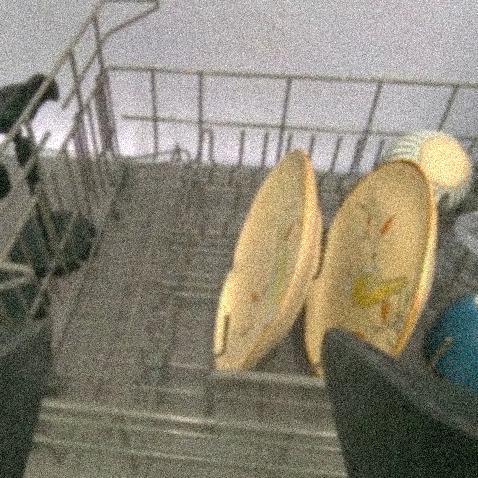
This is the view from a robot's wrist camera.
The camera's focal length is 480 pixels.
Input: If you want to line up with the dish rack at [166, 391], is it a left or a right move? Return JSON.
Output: {"answer": "left"}
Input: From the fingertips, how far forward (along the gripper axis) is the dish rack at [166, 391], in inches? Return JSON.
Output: {"answer_in": 5.4}
